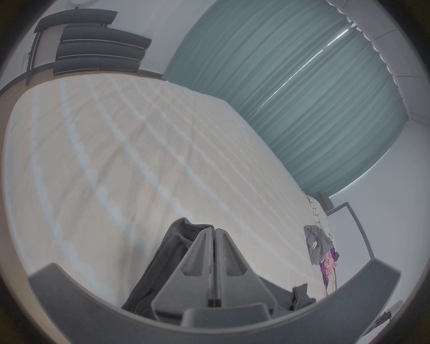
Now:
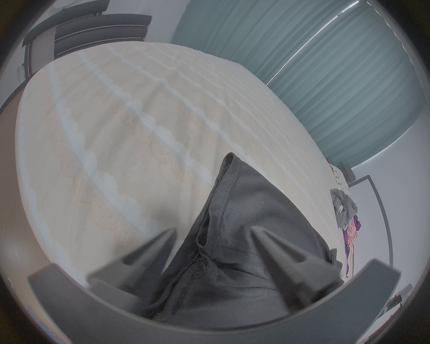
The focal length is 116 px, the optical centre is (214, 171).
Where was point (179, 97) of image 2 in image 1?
[136, 160]
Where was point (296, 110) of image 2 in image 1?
[274, 145]
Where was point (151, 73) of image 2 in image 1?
[117, 126]
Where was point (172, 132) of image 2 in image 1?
[121, 206]
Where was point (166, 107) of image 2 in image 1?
[120, 176]
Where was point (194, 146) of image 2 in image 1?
[140, 220]
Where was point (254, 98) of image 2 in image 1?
[225, 143]
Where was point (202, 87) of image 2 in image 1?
[166, 141]
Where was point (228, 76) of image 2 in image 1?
[204, 119]
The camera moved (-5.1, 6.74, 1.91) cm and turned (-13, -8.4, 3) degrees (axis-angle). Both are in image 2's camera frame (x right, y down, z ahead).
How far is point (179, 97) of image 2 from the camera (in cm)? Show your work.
In image 1: (136, 160)
Lens distortion: too large to triangulate
Depth by eye ≈ 16.5 cm
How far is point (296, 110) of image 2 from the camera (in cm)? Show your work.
In image 1: (274, 145)
Lens distortion: too large to triangulate
Depth by eye ≈ 116.8 cm
